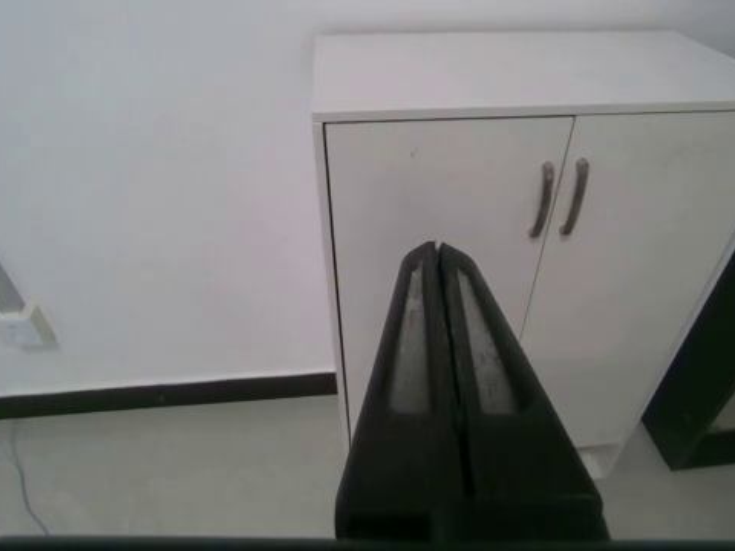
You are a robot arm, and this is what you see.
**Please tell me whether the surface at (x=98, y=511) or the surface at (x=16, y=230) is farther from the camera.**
The surface at (x=98, y=511) is farther.

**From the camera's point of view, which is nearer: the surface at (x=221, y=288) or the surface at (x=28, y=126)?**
The surface at (x=28, y=126) is the nearer one.

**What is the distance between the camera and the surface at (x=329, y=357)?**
Around 104.5 cm.

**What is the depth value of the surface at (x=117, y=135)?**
It's 72.0 cm away.

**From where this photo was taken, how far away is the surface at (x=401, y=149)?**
Estimated at 45.9 cm.

